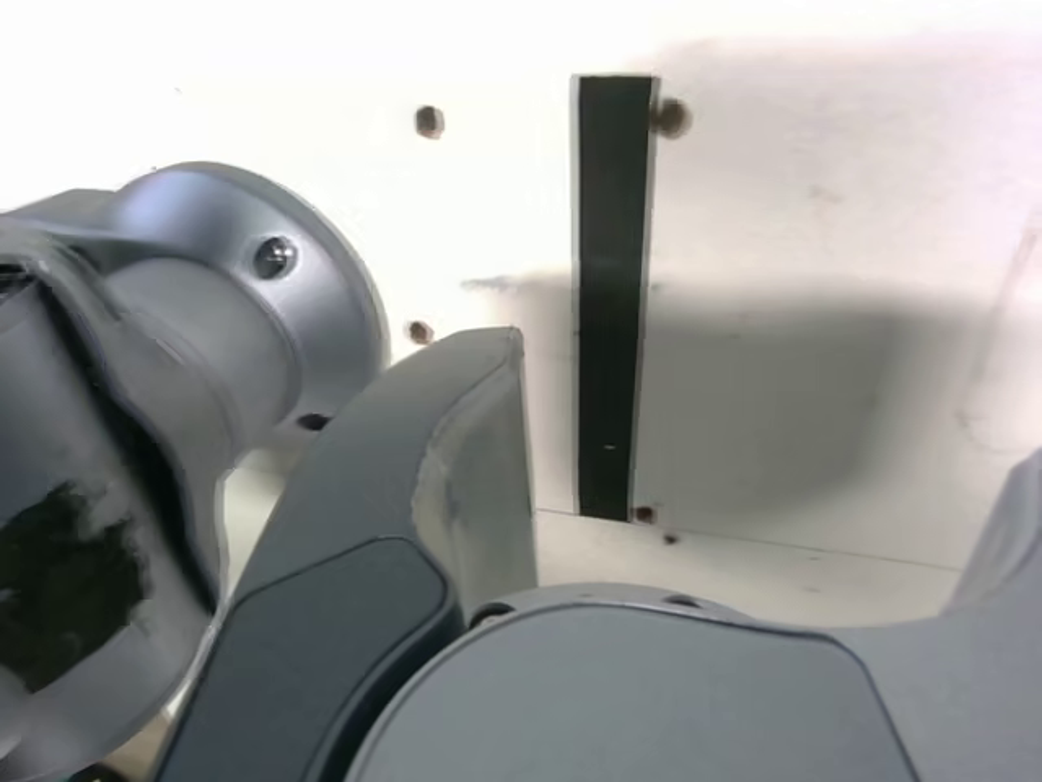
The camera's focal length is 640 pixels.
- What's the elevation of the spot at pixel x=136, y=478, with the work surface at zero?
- About 8.5 cm.
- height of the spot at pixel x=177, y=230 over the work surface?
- About 2.1 cm.
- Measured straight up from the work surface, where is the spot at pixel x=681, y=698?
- About 14.1 cm.
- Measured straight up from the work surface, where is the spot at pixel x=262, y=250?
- About 1.6 cm.
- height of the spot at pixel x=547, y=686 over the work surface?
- About 14.2 cm.
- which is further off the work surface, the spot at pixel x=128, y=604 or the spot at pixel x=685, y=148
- The spot at pixel x=128, y=604.
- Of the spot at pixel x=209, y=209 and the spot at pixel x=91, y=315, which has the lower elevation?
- The spot at pixel x=209, y=209.
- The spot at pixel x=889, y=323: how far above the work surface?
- About 0.0 cm.
